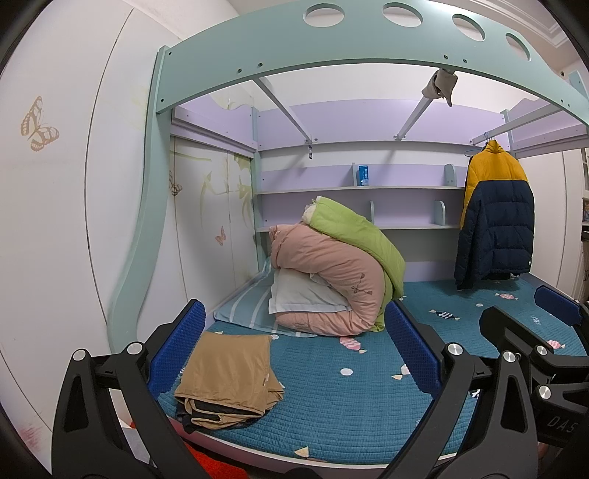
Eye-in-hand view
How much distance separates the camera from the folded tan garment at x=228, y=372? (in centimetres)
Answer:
48.3 cm
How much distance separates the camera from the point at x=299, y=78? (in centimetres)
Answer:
126.5 cm
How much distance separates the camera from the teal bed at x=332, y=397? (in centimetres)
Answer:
52.7 cm
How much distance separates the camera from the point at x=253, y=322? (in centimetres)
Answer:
93.7 cm
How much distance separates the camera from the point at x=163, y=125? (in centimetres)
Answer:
60.8 cm
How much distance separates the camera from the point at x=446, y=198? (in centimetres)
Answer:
112.8 cm
